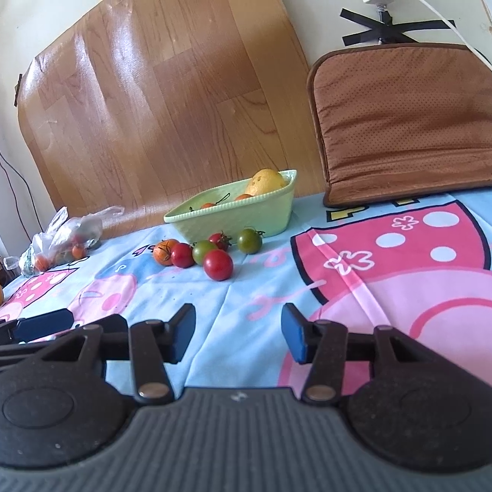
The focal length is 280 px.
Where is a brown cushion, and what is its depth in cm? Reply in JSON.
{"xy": [414, 120], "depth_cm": 36.9}
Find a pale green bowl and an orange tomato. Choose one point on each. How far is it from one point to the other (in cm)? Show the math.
Pale green bowl: at (240, 217), depth: about 32.2 cm
Orange tomato: at (164, 251), depth: about 32.8 cm
Gap across the image: about 9.8 cm
Depth gap = 32.8 - 32.2 = 0.6 cm
Distance = sqrt(gap across the image^2 + depth gap^2) = sqrt(9.8^2 + 0.6^2) = 9.8 cm
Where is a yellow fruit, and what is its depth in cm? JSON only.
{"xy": [265, 181], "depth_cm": 39.6}
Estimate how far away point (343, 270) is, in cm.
21.6
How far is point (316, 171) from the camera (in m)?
0.483
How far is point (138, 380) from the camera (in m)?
0.060
